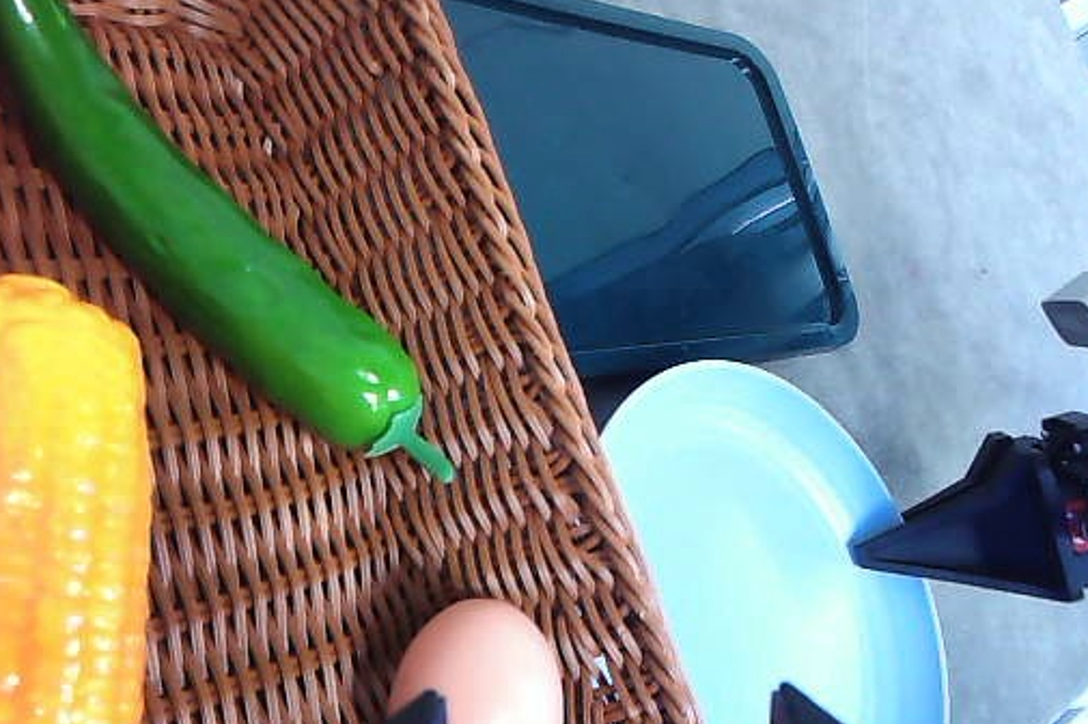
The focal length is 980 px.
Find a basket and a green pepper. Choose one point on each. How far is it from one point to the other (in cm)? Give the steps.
Basket: pixel (309, 80), depth ~ 28.6 cm
Green pepper: pixel (246, 296), depth ~ 23.8 cm
Difference across the image ~ 7.1 cm
Depth difference = 28.6 - 23.8 = 4.8 cm
Straight-line distance = sqrt(difference across the image**2 + depth difference**2) = sqrt(7.1**2 + 4.8**2) = 8.6 cm
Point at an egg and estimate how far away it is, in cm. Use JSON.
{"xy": [481, 651], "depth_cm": 24.1}
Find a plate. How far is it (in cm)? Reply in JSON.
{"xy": [750, 494], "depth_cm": 40.2}
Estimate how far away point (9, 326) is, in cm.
18.2
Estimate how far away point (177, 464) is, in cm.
24.2
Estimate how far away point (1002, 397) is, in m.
0.592
